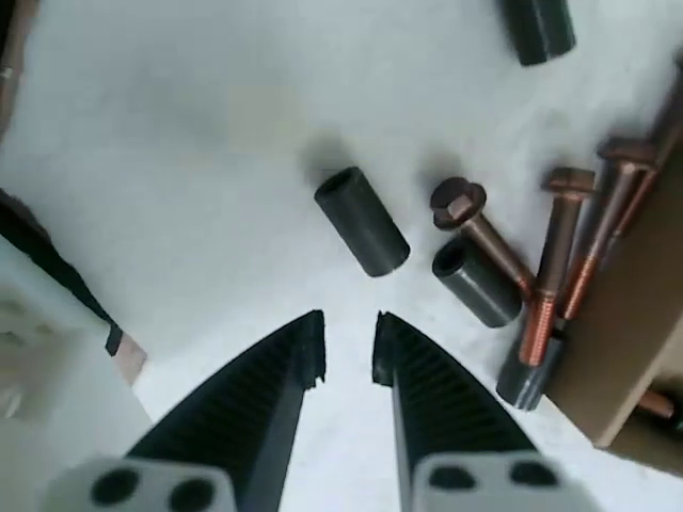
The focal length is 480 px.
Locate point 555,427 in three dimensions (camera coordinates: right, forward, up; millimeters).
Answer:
(120, 267, -97)

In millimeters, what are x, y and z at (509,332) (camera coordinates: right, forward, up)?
(84, 234, -40)

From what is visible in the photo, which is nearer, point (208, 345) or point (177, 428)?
point (177, 428)

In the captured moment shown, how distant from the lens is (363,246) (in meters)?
0.17

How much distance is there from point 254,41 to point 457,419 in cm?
12.4

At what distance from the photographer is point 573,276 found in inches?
8.19

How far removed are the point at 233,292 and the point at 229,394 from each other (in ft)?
0.26

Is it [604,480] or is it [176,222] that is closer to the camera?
[176,222]

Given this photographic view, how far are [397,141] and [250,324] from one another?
0.09 m

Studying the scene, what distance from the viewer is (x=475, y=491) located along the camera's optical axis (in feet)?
0.24

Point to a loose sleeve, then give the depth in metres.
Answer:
[363, 221], 0.161 metres

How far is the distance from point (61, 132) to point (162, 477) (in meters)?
0.11

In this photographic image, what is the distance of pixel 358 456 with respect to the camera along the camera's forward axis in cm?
22.1

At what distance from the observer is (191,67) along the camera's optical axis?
147mm

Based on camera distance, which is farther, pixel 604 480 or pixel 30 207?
pixel 604 480

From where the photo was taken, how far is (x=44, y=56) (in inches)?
5.22

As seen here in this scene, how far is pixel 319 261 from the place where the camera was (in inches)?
7.23

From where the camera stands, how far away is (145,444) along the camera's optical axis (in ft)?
0.27
